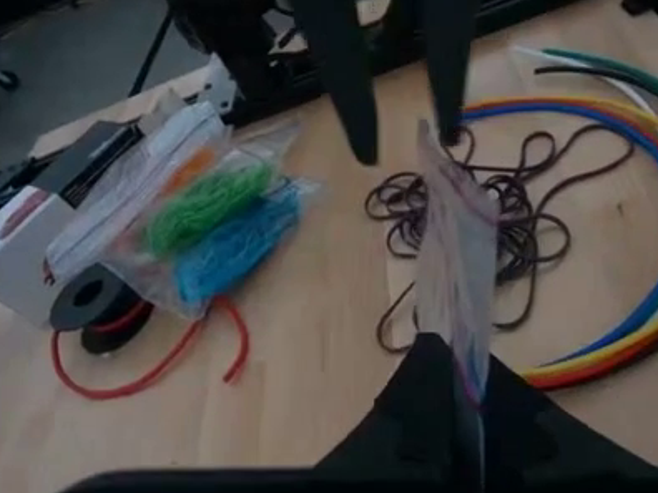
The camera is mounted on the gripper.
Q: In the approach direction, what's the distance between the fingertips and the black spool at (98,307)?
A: The remaining forward travel before the fingers are even with the black spool at (98,307) is 259 millimeters.
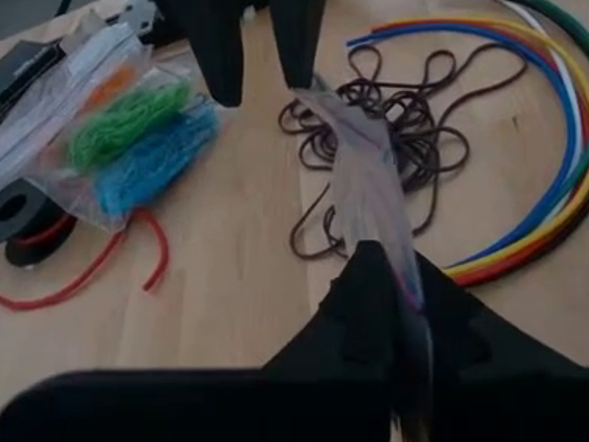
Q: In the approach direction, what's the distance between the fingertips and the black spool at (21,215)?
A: The remaining forward travel before the fingers are even with the black spool at (21,215) is 254 millimeters.
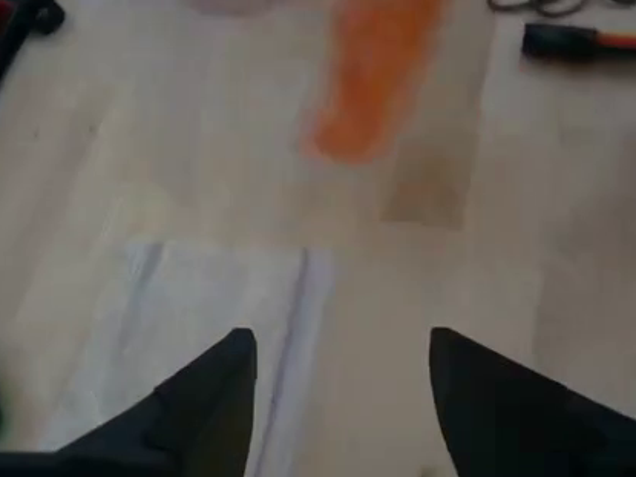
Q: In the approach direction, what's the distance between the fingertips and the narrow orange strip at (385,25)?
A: The remaining forward travel before the fingers are even with the narrow orange strip at (385,25) is 286 millimeters.
